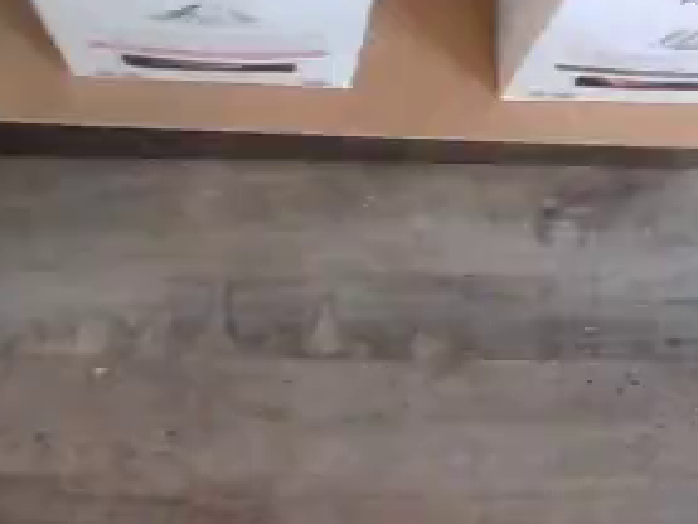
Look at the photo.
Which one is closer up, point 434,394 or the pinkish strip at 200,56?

the pinkish strip at 200,56

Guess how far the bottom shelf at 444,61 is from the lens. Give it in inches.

approximately 26.1 in

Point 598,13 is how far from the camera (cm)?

approximately 52.6 cm

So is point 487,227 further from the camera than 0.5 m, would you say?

yes

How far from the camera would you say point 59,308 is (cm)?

approximately 70.7 cm

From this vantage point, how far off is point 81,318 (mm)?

approximately 706 mm

